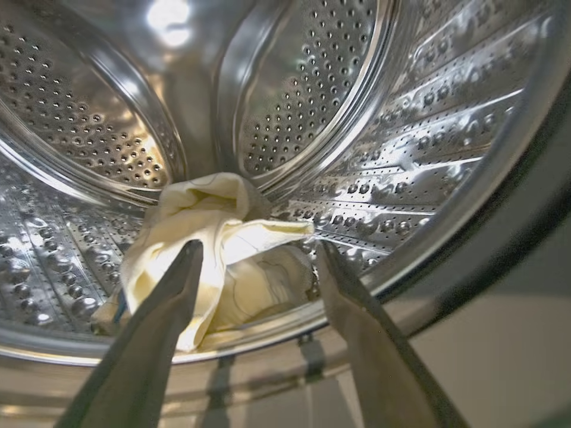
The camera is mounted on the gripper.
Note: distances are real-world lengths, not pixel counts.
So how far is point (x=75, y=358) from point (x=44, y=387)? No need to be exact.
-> 2 centimetres
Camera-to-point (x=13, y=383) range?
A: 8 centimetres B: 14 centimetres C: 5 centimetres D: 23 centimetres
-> B
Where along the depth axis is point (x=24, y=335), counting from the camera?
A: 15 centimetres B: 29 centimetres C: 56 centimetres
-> A
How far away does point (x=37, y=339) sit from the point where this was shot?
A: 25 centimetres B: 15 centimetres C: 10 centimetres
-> B
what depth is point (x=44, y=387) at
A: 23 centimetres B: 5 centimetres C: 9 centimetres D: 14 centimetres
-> D
